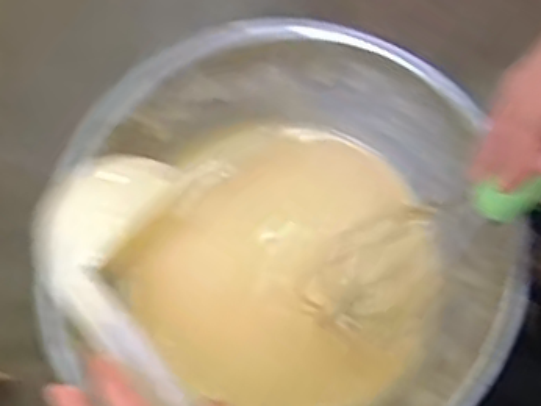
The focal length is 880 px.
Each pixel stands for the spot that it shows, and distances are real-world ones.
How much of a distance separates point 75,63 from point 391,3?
1.392 feet

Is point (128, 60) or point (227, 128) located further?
point (128, 60)

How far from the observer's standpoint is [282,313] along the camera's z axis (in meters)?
0.53

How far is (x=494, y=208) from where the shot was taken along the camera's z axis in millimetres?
368

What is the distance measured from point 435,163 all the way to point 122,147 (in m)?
0.19

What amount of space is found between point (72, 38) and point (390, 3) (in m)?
0.42

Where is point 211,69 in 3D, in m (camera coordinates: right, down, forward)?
(-0.035, -0.080, 0.526)

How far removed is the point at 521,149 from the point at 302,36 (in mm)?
194

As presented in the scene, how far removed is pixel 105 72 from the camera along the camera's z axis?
45.89 inches

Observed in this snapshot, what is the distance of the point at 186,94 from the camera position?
1.744ft

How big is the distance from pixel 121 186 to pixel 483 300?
0.669ft

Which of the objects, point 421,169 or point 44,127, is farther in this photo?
point 44,127

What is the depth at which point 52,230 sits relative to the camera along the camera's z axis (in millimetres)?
452

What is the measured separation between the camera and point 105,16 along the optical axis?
46.26 inches

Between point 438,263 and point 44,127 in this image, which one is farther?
point 44,127

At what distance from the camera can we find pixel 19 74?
117.0cm

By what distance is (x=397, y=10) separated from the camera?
45.56 inches

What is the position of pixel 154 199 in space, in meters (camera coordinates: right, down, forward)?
(-0.061, -0.002, 0.466)

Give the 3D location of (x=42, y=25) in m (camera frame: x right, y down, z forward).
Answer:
(-0.302, -0.236, 1.178)

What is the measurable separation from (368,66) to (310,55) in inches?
1.43

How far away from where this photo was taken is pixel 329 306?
1.683 feet
